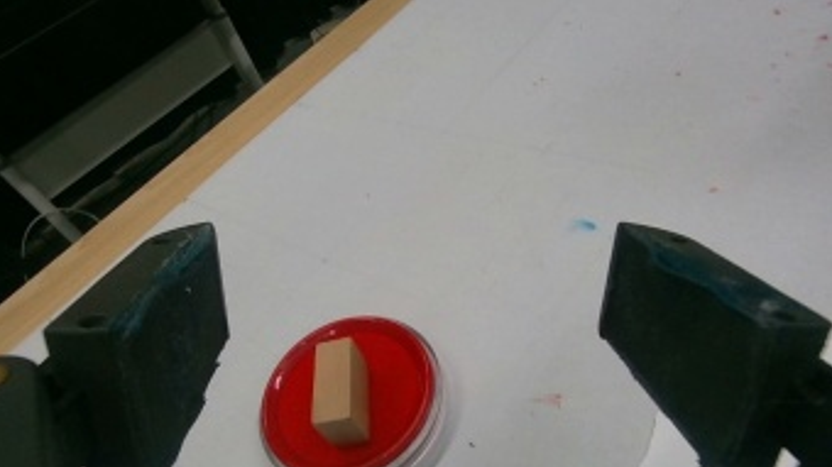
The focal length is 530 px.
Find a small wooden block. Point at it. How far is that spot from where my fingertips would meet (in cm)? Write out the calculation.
Where the fingertips would meet: pixel (410, 268), depth ≈ 10.8 cm
Small wooden block: pixel (341, 372), depth ≈ 20.0 cm
Ahead = object depth - fingertip depth = 20.0 - 10.8 = 9.2 cm
Right of the fingertips ≈ -2.2 cm
Down from the fingertips ≈ 3.5 cm
Distance = sqrt(ahead^2 + right^2 + down^2) = sqrt(9.2^2 + (-2.2)^2 + 3.5^2) = 10.1 cm
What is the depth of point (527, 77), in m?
0.35
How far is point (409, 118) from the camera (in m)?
0.36
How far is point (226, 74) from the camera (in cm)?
169.9
